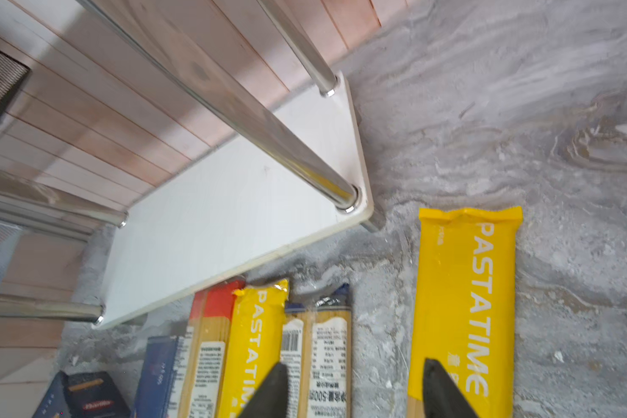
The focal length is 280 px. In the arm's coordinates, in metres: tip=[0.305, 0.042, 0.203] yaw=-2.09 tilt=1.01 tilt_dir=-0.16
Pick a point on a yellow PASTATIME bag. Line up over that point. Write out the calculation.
Yellow PASTATIME bag: at (464, 296)
Spot straight below the gripper: (455, 364)
Offset right in the picture ~ 0.016 m
Offset up in the picture ~ 0.049 m
Picture right, in the arm's axes = (cos(yaw), sin(yaw)) = (cos(-2.09), sin(-2.09)) = (-0.496, -0.868)
Picture up, in the arm's axes = (-sin(yaw), cos(yaw)) = (0.868, -0.496)
Move = offset right * picture right + offset up * picture up = 0.016 * (-0.496, -0.868) + 0.049 * (0.868, -0.496) = (0.035, -0.038) m
Target = tip + move = (0.305, 0.042) + (0.035, -0.038) = (0.340, 0.004) m
Length of the move = sqrt(0.035**2 + (-0.038)**2) = 0.052 m
Lined up before moving (within 0.02 m)? 0.052 >= 0.02, so no
